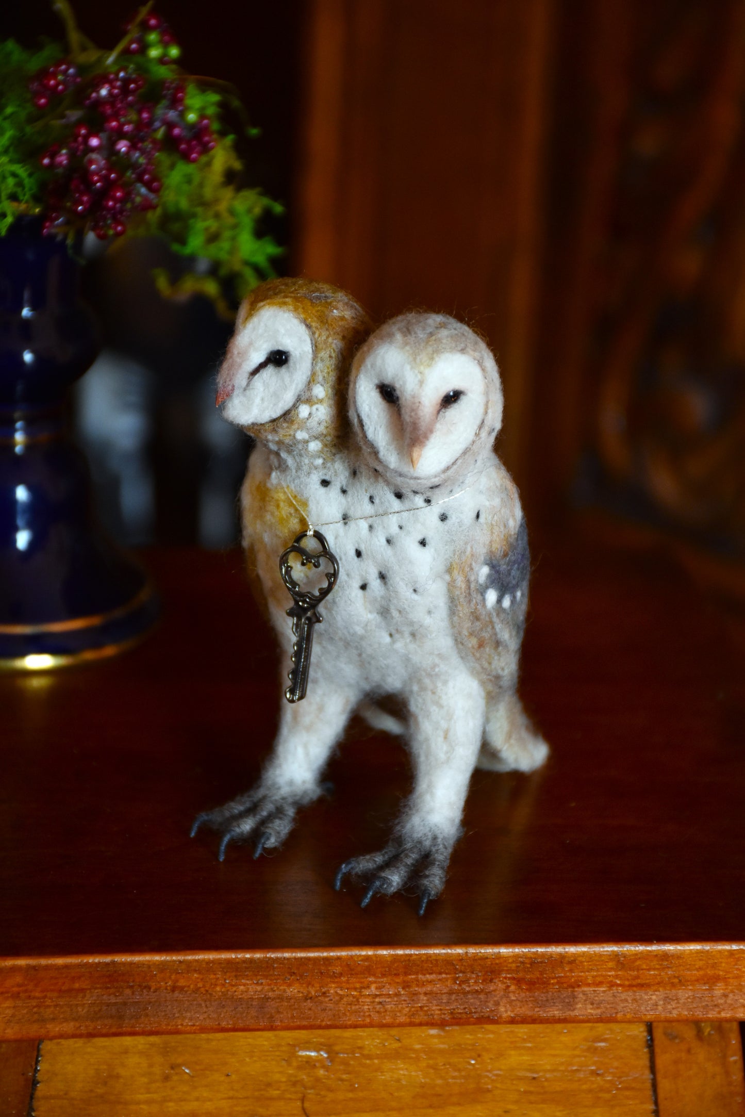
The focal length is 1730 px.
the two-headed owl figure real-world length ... 6 inches
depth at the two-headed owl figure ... 16 inches
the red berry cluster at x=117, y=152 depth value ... 18 inches
